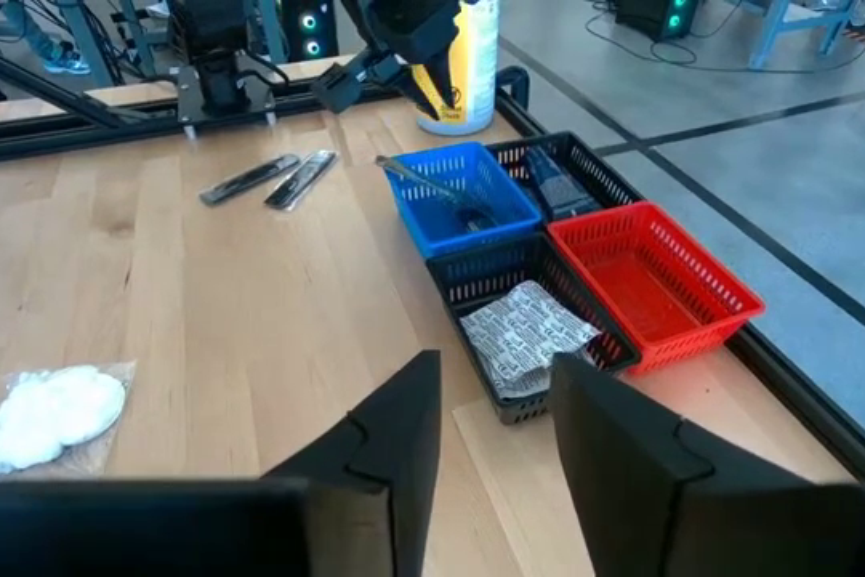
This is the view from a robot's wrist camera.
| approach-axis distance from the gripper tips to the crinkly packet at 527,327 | 28.3 centimeters |
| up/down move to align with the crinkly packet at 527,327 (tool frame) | 12.0 centimeters down |
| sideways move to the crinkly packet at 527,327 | 5.0 centimeters right |
